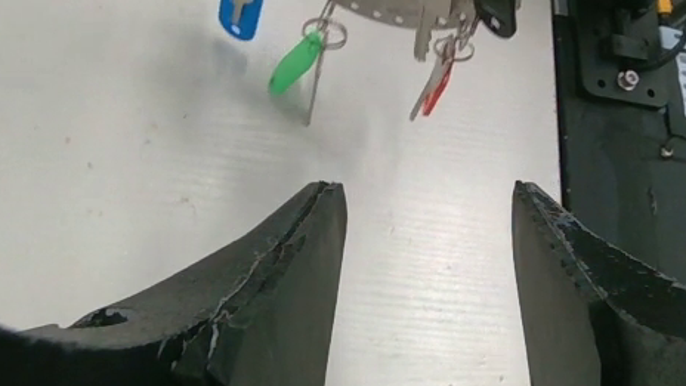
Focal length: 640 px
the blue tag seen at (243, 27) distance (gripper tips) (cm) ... 22
